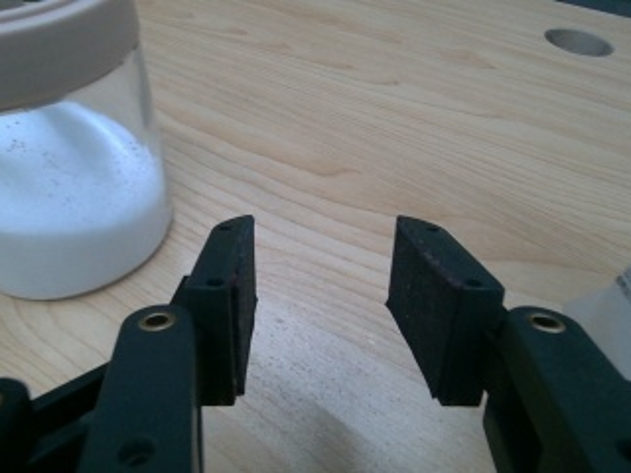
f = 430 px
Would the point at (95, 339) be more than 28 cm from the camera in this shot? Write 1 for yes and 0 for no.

0

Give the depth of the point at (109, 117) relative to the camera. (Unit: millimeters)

115 mm.

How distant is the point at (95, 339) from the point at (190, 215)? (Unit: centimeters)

6.3 cm.

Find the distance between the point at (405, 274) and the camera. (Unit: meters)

0.098 m.

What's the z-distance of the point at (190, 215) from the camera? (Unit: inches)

7.0 in.

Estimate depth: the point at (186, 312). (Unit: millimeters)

71 mm.

